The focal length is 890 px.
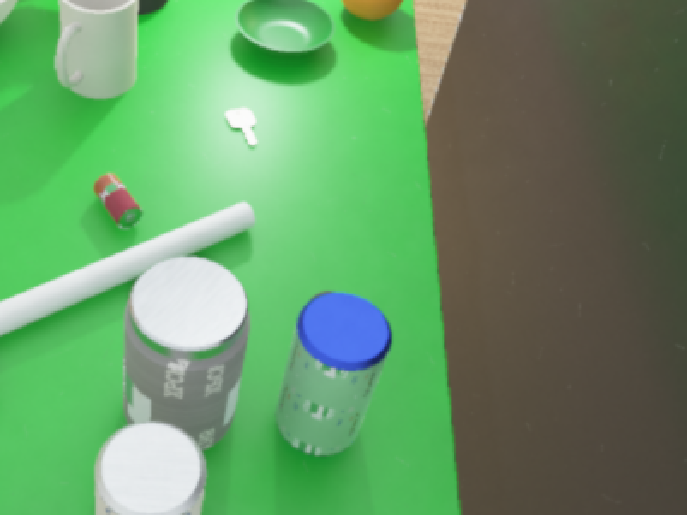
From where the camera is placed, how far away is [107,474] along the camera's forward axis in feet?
1.673

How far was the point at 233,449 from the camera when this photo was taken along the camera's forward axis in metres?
0.675

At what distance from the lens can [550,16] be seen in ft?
3.331

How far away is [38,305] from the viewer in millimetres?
699

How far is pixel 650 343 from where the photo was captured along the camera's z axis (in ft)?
2.315

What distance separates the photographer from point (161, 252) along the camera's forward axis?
76.0 cm

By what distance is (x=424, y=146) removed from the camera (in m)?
0.952

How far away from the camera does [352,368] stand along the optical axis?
1.965ft
